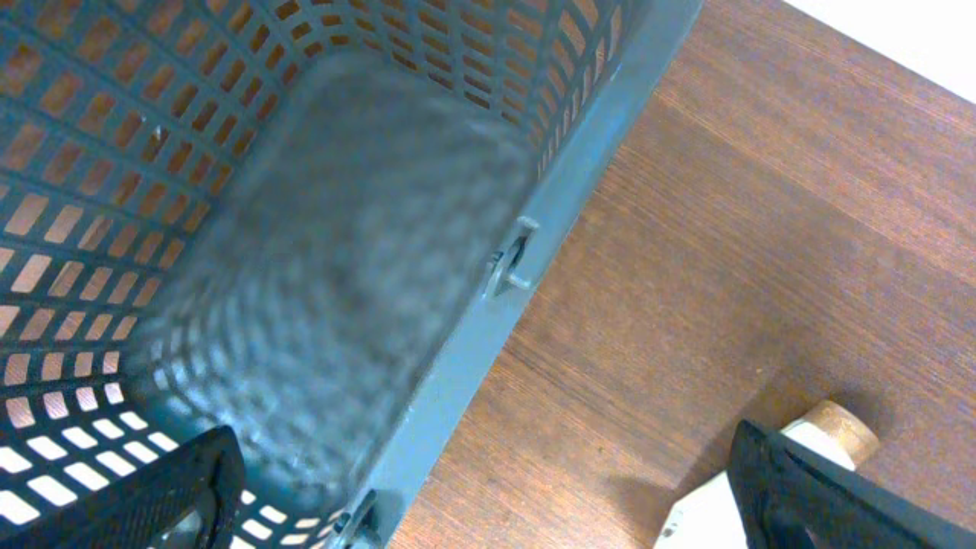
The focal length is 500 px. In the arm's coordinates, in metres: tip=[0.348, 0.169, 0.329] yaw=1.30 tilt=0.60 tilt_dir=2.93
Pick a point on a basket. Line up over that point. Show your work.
Basket: pixel (302, 168)
Spot straight below the gripper: (506, 371)
Gap right in the picture ≈ -0.175 m
Gap up in the picture ≈ 0.172 m
Picture right, in the arm's axes = (cos(yaw), sin(yaw)) = (cos(1.30), sin(1.30)) = (0.267, 0.964)
Picture up, in the arm's axes = (-sin(yaw), cos(yaw)) = (-0.964, 0.267)
Move = gap right × picture right + gap up × picture up = -0.175 × (0.267, 0.964) + 0.172 × (-0.964, 0.267) = (-0.213, -0.123) m
New position = tip + move = (0.348, 0.169) + (-0.213, -0.123) = (0.135, 0.046) m
Distance to move = √((-0.213)² + (-0.123)²) = 0.246 m
Lined up before moving (within 0.02 m)? 0.246 ≥ 0.02, so no
